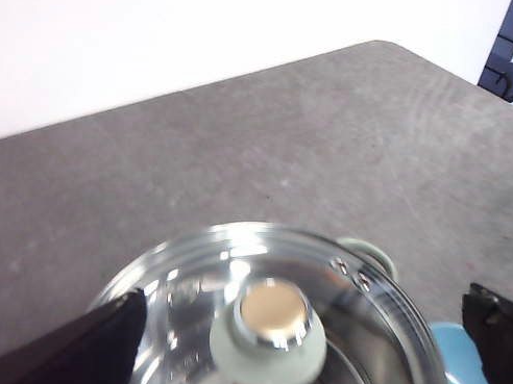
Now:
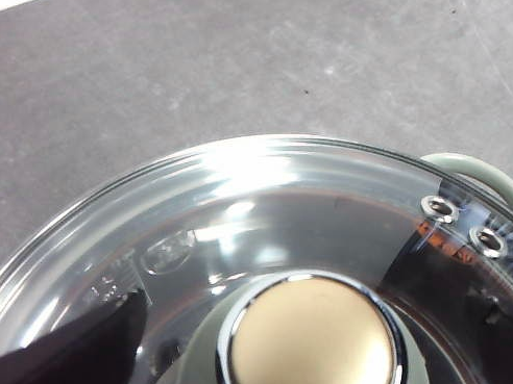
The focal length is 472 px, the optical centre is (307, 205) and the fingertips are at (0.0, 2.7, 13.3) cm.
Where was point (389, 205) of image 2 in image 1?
[315, 264]
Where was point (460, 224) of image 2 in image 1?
[349, 272]
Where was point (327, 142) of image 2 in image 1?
[282, 229]
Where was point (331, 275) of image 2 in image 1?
[284, 285]
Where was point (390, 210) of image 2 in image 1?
[316, 267]
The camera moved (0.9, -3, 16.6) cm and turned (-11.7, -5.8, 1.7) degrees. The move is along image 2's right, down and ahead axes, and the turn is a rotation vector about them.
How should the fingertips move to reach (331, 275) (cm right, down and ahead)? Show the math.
Same point in image 1: (284, 285)
Lens distortion: small
With the camera's turn undone = (284, 285) rotated by (11.7, 5.8, -1.7) degrees = (333, 188)
Shift in y = 188 - 275 = -87 px
Pixels from centre = 188 - 205 = -17 px
Depth = (focal length * move down - pixels from centre * move ahead) / shift = (472 * (-3) - (-17) * 16.6) / (-87) = (-1416 - (-282.2)) / (-87) = -1133.8 / (-87) = 13.0 cm
Right of the camera = (x - centre x) * depth / focal length = (331 - 307) * 13.0 / 472 = 0.7 cm
Down from the camera = (y - centre y) * depth / focal length = (275 - 205) * 13.0 / 472 = 1.9 cm
Offset = (right, down, depth) - fingertips = (0.7, 1.9, 13.0) - (0.0, 2.7, 13.3) = (0.7, -0.8, -0.3) cm
Between the fingers? yes
